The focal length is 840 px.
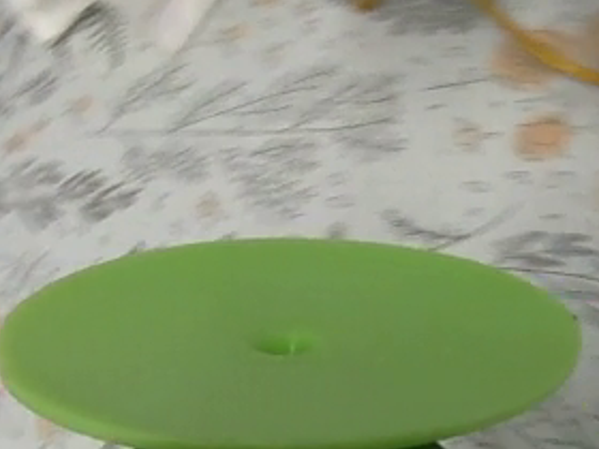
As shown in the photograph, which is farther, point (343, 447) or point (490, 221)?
point (490, 221)

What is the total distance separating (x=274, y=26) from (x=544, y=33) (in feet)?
0.421

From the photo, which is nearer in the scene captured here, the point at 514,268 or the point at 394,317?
the point at 394,317

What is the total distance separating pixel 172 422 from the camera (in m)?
0.088

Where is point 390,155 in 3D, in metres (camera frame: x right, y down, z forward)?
(0.038, -0.029, 0.349)

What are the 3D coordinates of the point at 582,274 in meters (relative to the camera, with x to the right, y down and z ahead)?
(0.101, 0.018, 0.297)

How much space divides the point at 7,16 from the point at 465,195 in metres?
0.307

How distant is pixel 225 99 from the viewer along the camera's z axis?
39.8cm

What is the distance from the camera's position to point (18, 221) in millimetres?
414

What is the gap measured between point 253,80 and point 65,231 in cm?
11.5

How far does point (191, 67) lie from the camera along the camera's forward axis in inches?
16.34

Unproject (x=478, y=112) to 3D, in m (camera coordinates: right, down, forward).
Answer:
(0.073, -0.046, 0.342)

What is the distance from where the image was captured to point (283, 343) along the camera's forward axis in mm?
107

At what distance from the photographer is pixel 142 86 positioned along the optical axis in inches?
16.62

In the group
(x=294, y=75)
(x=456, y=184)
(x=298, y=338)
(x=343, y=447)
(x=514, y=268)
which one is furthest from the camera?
(x=294, y=75)

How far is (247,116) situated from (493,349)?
295 mm

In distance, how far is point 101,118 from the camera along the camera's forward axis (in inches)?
16.65

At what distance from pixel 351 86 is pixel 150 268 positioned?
0.254 meters

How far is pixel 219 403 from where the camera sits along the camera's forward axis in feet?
0.304

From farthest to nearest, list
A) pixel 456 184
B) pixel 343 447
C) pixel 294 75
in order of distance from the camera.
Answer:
1. pixel 294 75
2. pixel 456 184
3. pixel 343 447

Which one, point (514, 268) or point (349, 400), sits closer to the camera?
point (349, 400)

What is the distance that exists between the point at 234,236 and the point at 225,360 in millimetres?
259

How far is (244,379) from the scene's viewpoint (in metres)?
0.098
